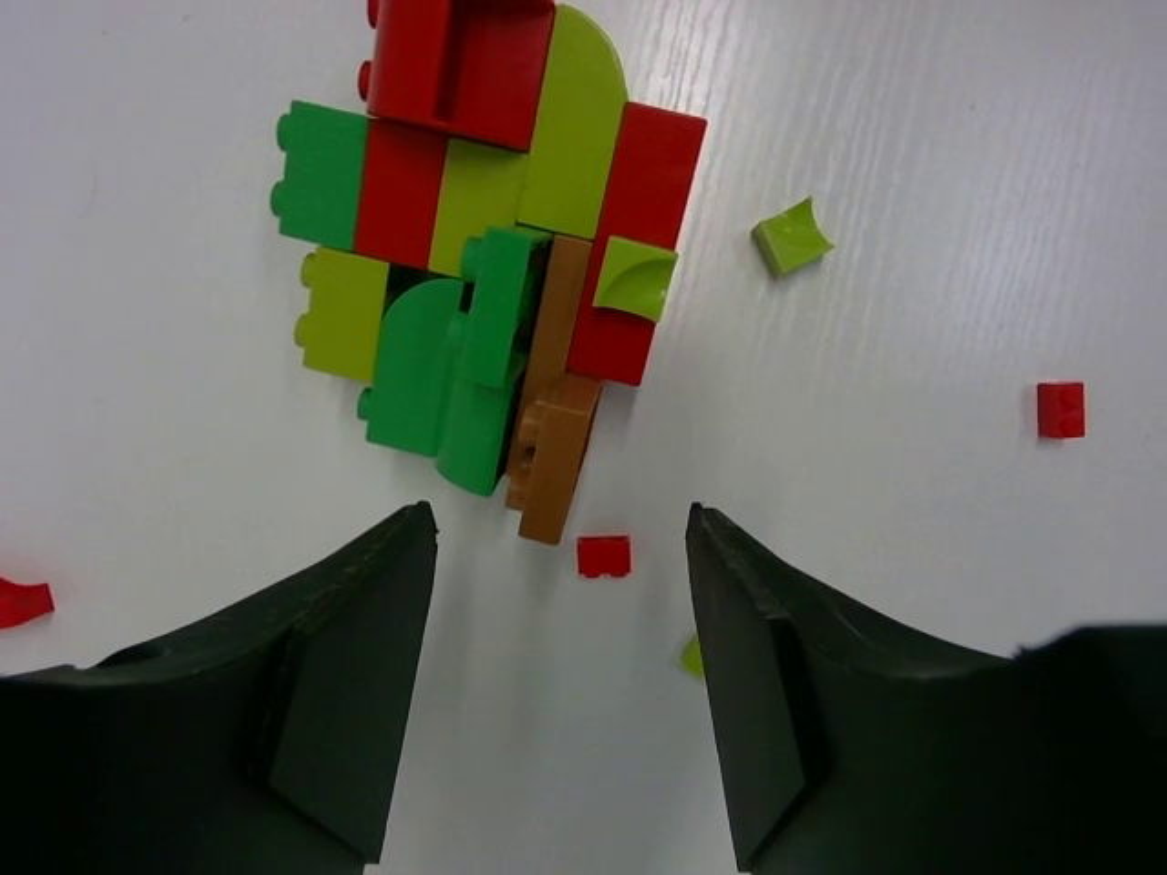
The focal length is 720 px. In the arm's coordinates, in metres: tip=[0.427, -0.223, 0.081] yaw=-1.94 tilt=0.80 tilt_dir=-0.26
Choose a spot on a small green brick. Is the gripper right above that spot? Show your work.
Small green brick: pixel (792, 241)
Where the gripper would land: (565, 517)
Gap right in the image: about 0.057 m
Gap up in the image: about 0.069 m
Image right, in the arm's axes = (cos(yaw), sin(yaw)) = (cos(-1.94), sin(-1.94)) = (-0.361, -0.933)
Image up, in the arm's axes = (-sin(yaw), cos(yaw)) = (0.933, -0.361)
Move = gap right * image right + gap up * image up = 0.057 * (-0.361, -0.933) + 0.069 * (0.933, -0.361) = (0.044, -0.078) m
Target = tip + move = (0.427, -0.223) + (0.044, -0.078) = (0.471, -0.301) m
Distance to move = sqrt(0.044^2 + (-0.078)^2) = 0.090 m
Lined up (within 0.02 m)? 0.090 >= 0.02, so no
